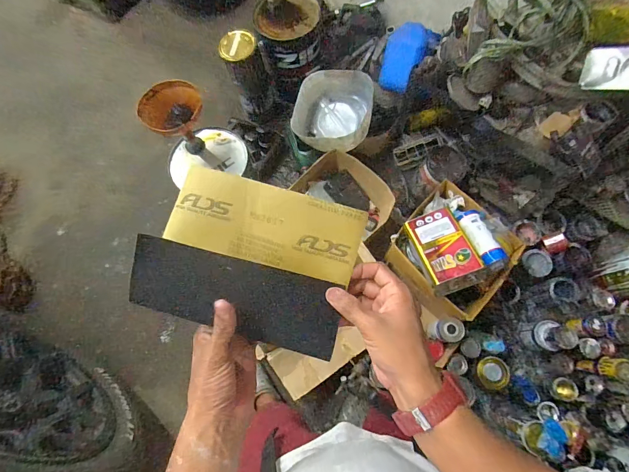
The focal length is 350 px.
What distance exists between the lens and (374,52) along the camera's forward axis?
155.4 cm

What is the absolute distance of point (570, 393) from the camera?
121.0 centimetres

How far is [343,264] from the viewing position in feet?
1.359

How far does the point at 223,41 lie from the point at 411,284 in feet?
3.890

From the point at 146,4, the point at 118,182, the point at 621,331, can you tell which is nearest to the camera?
the point at 621,331

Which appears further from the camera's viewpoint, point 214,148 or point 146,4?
point 146,4

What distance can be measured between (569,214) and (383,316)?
1.336 m

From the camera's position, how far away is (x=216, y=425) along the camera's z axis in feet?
1.157

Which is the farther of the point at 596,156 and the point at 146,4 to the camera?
the point at 146,4

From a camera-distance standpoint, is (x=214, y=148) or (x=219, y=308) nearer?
(x=219, y=308)

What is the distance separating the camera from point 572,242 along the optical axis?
1.357 metres

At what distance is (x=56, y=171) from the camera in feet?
5.487

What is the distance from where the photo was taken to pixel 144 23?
191.7 centimetres

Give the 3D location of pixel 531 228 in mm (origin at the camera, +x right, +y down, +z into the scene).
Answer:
(835, -28, 1362)

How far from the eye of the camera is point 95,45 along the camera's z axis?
1834 millimetres

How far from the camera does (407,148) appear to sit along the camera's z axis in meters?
1.565

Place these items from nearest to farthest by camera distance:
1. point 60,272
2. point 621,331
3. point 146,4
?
point 621,331, point 60,272, point 146,4

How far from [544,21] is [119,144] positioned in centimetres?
180.6

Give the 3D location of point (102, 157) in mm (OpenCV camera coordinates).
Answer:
(-1004, -372, 1673)

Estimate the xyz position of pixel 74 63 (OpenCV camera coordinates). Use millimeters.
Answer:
(-1199, -861, 1766)

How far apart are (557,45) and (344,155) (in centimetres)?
76.3

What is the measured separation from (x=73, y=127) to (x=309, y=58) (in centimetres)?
117.2

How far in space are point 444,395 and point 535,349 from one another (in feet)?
3.946
